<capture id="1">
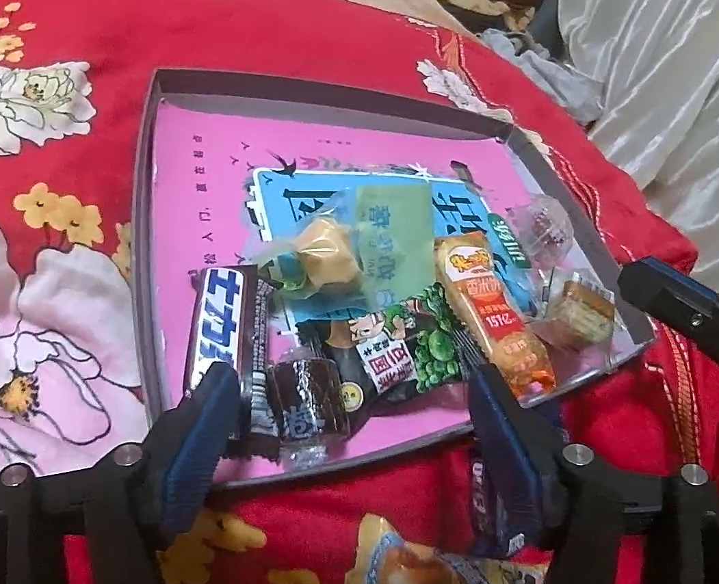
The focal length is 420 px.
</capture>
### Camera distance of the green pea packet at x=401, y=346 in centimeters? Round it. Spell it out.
Seventeen centimetres.

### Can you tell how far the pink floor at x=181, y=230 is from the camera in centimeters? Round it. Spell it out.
Eighteen centimetres.

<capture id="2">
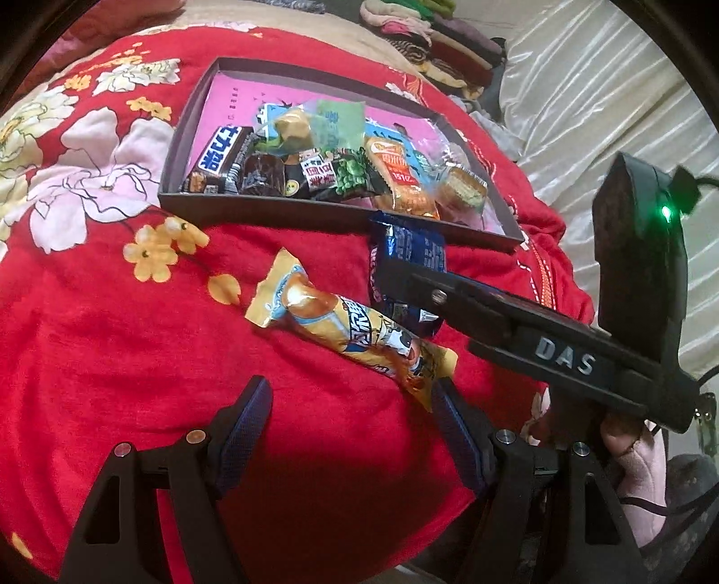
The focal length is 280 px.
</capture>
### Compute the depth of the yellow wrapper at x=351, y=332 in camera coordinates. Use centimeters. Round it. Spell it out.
Thirteen centimetres.

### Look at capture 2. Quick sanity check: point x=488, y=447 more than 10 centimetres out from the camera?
No.

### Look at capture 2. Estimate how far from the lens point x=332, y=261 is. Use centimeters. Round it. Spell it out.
Fifteen centimetres.

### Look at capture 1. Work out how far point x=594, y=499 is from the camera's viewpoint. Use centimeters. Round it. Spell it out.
Six centimetres.

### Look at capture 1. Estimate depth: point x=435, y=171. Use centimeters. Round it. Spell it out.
Thirty centimetres.

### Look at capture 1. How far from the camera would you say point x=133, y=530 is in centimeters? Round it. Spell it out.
Six centimetres.

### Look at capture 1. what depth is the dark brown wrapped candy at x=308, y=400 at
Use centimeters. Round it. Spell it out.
Fourteen centimetres.

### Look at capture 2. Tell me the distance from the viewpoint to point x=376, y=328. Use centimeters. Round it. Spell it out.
Thirteen centimetres.

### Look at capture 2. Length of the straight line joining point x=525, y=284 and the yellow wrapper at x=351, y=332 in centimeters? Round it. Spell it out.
Twenty-three centimetres.

